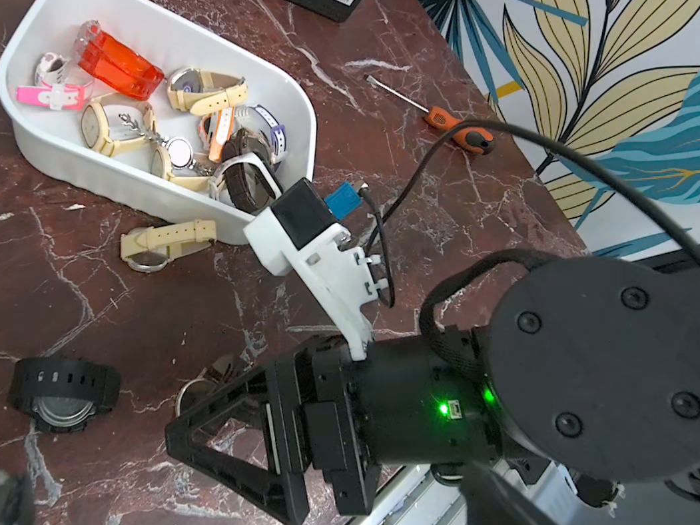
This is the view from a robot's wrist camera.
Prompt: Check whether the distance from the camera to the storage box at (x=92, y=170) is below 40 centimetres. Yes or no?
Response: yes

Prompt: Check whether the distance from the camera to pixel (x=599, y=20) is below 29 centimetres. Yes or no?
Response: no

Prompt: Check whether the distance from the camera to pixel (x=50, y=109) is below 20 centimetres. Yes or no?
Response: no

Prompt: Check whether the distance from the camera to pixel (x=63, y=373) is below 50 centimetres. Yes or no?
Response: yes

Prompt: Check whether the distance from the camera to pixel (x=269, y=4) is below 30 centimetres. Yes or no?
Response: no

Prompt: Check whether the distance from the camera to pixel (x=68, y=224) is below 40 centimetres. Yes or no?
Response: yes

